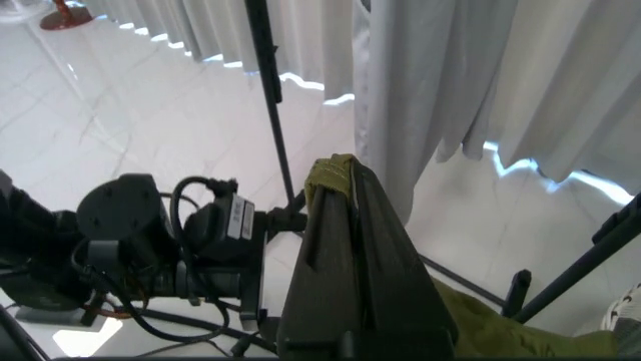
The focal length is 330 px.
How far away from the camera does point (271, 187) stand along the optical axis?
123.6 cm

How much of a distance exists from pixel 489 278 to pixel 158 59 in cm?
210.3

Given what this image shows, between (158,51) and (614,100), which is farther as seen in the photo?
(158,51)

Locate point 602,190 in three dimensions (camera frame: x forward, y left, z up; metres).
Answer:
(1.110, -0.974, -0.030)

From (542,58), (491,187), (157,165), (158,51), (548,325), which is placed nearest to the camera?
(548,325)

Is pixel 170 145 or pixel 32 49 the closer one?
pixel 170 145

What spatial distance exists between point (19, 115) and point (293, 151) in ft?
5.08

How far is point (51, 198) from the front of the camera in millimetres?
1293

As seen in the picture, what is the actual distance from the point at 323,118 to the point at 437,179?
22.63 inches

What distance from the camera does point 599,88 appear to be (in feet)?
3.01

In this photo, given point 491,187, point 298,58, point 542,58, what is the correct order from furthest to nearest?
point 298,58
point 491,187
point 542,58

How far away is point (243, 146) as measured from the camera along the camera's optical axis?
139.5cm

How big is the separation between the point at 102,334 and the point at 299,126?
3.339ft

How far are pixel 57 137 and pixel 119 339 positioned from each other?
1.17 m

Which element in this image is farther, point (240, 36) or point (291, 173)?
point (240, 36)

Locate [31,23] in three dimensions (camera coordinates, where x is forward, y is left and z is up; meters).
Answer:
(2.546, 2.267, 1.242)

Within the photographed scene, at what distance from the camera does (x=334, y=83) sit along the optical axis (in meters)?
1.51

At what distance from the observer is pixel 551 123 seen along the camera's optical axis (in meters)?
1.06

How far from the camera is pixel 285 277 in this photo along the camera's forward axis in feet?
3.27

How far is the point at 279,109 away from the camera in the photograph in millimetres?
1538

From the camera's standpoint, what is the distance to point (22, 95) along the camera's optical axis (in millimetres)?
1843

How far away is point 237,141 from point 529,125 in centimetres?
110.5

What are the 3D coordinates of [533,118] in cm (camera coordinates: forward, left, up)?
(105.4, -69.7, 20.3)
